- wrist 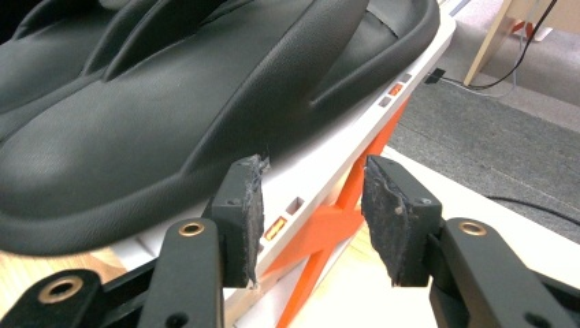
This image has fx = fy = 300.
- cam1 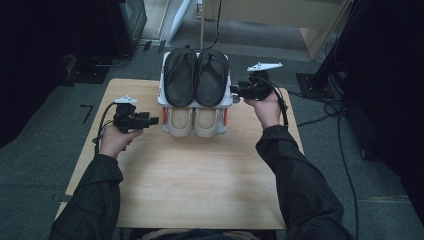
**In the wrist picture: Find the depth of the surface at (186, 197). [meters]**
0.135 m from the camera.

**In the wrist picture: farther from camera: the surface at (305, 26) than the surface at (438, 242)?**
yep

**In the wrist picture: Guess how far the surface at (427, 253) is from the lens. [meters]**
Looks like 0.073 m.

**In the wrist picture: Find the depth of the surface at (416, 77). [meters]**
I'd estimate 0.185 m.

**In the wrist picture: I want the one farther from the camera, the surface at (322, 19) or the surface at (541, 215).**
The surface at (541, 215) is farther.

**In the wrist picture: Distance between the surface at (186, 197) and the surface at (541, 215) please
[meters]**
Somewhere around 1.223 m.

